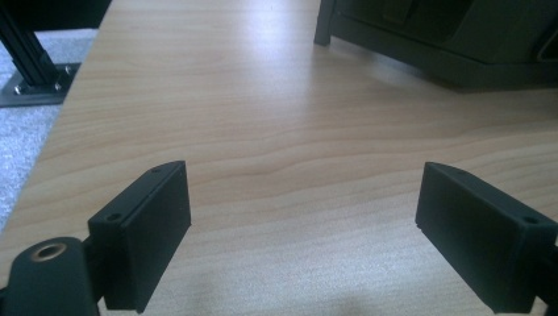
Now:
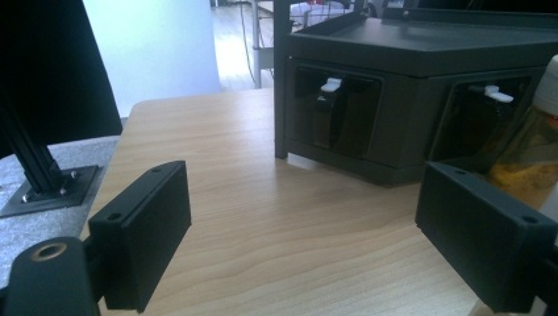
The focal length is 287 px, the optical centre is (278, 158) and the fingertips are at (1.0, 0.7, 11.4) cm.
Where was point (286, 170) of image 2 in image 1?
[327, 59]
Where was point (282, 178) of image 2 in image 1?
[322, 67]
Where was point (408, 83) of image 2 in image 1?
out of view
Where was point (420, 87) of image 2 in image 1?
out of view
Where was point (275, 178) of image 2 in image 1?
[314, 66]
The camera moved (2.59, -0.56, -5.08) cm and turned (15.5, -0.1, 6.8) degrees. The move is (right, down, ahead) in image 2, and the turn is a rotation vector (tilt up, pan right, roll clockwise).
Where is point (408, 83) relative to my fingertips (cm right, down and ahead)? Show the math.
Same point in image 1: out of view, so can't triangulate
Estimated depth ~ 20.4 cm
Right of the camera = (x - centre x) * depth / focal length = (408 - 278) * 20.4 / 287 = 9.2 cm
Down from the camera = (y - centre y) * depth / focal length = (83 - 158) * 20.4 / 287 = -5.3 cm
From the fingertips = (right, down, depth) - fingertips = (9.2, -5.3, 20.4) - (1.0, 0.7, 11.4) = (8.2, -6.0, 9.0) cm
Is that point where the fingertips would close? no
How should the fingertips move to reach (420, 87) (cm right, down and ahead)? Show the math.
Same point in image 1: out of view, so can't triangulate
Estimated depth ~ 20.2 cm
Right of the camera = (x - centre x) * depth / focal length = (420 - 278) * 20.2 / 287 = 10.0 cm
Down from the camera = (y - centre y) * depth / focal length = (87 - 158) * 20.2 / 287 = -5.0 cm
From the fingertips = (right, down, depth) - fingertips = (10.0, -5.0, 20.2) - (1.0, 0.7, 11.4) = (9.0, -5.7, 8.8) cm
Is that point where the fingertips would close? no
